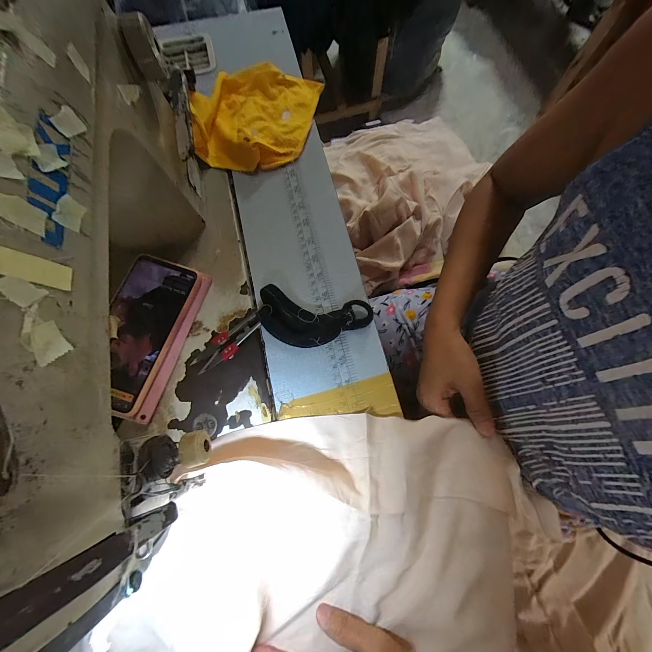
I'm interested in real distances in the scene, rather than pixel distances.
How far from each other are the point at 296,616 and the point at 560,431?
0.871 feet

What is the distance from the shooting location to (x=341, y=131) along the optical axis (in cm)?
126.9

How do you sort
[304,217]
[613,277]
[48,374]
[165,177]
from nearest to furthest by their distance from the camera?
[48,374] < [613,277] < [165,177] < [304,217]

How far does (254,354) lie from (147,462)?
15.6 centimetres

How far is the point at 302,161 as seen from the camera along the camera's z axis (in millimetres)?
370

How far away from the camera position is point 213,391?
0.960 feet

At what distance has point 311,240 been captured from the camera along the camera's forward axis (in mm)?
337

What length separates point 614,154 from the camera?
168mm

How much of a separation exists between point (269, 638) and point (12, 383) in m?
0.283

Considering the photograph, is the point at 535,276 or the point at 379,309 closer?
the point at 535,276

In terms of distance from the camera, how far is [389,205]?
18.54 inches

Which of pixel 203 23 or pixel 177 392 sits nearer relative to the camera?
pixel 177 392

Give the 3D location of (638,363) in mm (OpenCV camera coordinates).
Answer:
(185, 22, 165)

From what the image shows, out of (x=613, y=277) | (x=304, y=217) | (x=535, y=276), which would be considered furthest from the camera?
(x=304, y=217)

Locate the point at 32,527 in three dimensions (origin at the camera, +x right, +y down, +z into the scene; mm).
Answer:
(-101, 69, 95)

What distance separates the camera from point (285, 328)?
298 millimetres

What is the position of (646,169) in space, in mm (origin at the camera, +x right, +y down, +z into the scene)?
(178, -87, 154)

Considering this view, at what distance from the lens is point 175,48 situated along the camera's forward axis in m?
0.427

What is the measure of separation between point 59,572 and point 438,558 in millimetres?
270

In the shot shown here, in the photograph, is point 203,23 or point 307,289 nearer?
point 307,289

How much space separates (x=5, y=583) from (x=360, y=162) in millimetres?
674

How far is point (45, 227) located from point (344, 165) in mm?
556

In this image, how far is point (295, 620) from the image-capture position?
236 mm
